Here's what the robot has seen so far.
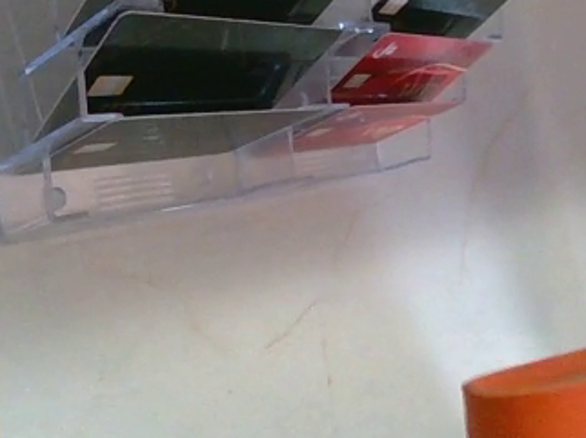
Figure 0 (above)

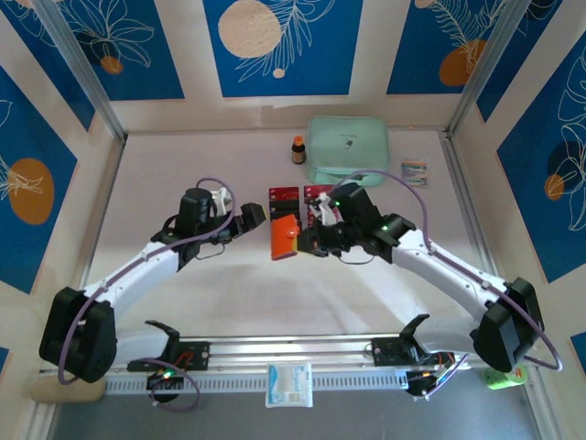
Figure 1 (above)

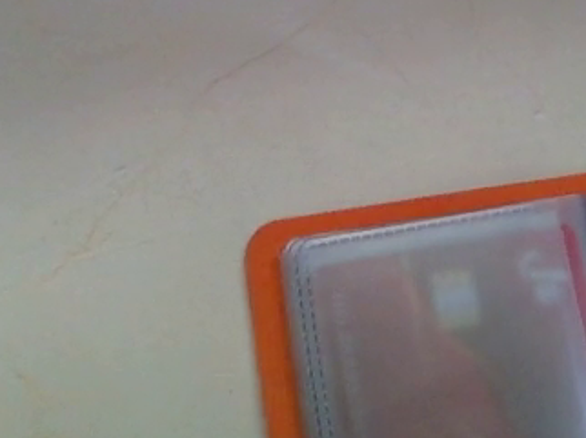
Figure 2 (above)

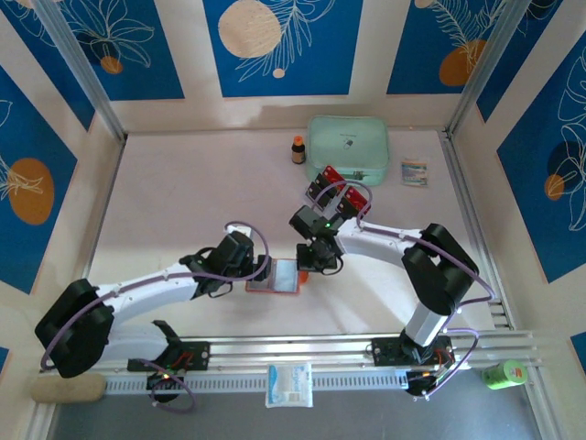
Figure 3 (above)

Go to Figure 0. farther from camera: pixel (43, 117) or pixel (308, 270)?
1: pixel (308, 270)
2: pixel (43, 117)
1: pixel (308, 270)

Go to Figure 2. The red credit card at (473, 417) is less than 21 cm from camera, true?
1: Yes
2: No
1: Yes

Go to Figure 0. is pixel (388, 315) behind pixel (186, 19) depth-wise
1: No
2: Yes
2: Yes

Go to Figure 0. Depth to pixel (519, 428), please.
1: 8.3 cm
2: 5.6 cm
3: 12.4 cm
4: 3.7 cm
3: 12.4 cm

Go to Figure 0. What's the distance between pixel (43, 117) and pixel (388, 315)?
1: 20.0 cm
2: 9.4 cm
1: 20.0 cm

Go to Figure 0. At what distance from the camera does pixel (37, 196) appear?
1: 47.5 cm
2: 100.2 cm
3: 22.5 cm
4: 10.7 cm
3: 22.5 cm

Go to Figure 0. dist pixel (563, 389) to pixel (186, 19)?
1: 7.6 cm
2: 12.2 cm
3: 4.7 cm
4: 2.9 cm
2: 12.2 cm

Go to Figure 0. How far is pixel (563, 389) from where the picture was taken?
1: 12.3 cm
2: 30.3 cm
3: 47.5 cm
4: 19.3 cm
1: 12.3 cm

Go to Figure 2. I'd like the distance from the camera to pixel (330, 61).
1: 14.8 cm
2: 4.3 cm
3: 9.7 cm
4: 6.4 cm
1: 14.8 cm

